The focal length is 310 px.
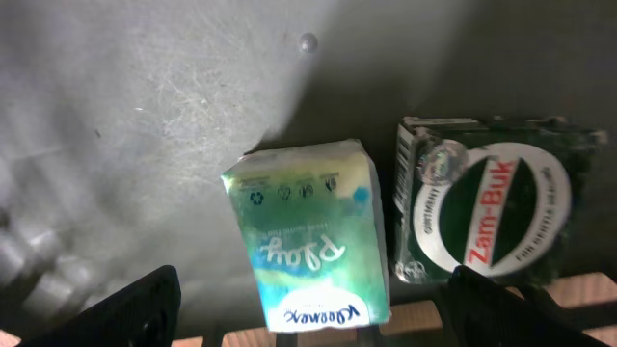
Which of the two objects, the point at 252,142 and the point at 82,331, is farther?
the point at 252,142

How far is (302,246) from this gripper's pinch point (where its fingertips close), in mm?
16

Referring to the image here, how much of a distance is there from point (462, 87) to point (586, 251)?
0.098 m

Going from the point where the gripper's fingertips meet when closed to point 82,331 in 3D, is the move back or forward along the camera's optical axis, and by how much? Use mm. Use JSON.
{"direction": "back", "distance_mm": 34}

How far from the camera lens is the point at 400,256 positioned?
124 millimetres

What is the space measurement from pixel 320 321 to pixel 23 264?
0.152 m

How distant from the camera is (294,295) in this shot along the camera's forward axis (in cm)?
11.7

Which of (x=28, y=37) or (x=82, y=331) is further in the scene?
(x=28, y=37)

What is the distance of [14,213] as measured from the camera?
0.472 feet

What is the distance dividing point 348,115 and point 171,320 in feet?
0.304

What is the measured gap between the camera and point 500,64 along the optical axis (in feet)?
0.378

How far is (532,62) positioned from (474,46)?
0.023m

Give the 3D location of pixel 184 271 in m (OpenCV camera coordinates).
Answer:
(-0.063, 0.049, 0.156)

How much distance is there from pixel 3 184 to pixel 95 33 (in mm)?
85

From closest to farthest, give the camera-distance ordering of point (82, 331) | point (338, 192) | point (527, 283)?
1. point (82, 331)
2. point (338, 192)
3. point (527, 283)

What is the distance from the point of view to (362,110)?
0.123 meters

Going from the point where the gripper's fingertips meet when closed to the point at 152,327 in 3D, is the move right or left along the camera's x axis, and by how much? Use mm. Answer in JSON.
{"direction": "left", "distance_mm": 42}

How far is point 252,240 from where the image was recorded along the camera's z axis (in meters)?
0.110

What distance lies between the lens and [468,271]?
107 millimetres

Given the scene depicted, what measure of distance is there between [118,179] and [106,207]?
0.055ft

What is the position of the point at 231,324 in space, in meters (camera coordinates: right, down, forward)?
(-0.038, 0.073, 0.151)

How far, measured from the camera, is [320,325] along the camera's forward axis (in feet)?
0.402

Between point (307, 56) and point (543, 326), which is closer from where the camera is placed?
point (543, 326)

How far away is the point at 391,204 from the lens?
0.437ft

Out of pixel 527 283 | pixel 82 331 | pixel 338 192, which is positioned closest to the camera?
pixel 82 331

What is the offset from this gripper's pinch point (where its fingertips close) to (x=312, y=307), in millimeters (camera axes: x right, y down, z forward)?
(2, 17, 24)

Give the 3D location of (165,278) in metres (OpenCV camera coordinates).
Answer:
(-0.042, 0.030, 0.089)
